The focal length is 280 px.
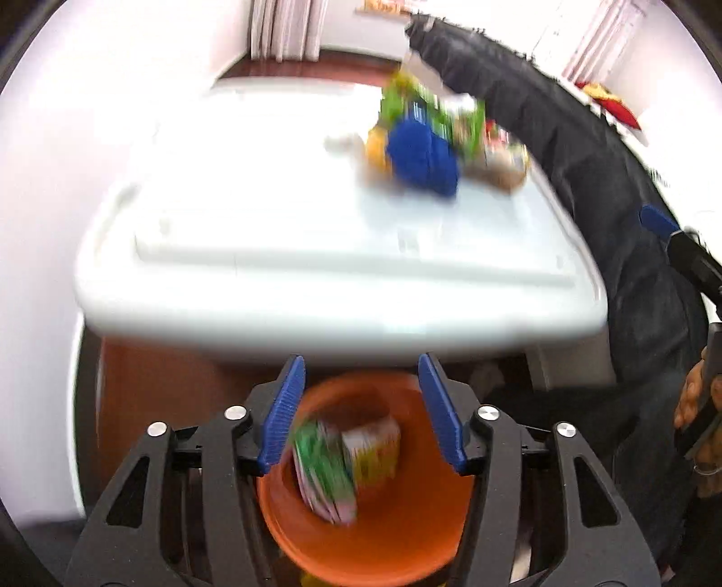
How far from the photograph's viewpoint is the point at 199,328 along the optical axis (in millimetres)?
175

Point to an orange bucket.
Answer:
(384, 532)

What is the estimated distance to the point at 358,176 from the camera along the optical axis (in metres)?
0.29

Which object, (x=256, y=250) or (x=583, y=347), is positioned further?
(x=583, y=347)

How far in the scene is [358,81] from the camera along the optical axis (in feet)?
4.18

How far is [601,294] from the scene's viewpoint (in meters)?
0.30

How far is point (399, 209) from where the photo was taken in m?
0.28

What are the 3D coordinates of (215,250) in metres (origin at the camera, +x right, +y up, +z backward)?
(-0.125, 0.036, -0.209)

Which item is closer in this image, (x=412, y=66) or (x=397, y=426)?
(x=397, y=426)

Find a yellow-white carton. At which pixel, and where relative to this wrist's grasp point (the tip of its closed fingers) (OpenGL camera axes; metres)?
(374, 451), offset (0.017, -0.205, -0.242)

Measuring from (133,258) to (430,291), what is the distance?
270 millimetres

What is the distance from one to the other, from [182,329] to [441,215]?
27.2cm

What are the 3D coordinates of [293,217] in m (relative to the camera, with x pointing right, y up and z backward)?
(-0.064, 0.070, -0.245)

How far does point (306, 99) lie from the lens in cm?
36.8

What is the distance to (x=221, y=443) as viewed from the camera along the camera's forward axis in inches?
2.37

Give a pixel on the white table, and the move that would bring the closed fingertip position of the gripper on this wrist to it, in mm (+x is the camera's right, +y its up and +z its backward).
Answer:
(270, 235), offset (-80, 85, -99)

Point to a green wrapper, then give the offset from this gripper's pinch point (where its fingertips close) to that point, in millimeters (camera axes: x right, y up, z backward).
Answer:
(323, 470), offset (-62, -240, -236)

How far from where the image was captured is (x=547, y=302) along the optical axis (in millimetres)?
261

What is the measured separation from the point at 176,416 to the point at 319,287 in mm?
442

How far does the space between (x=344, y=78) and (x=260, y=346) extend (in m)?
1.69
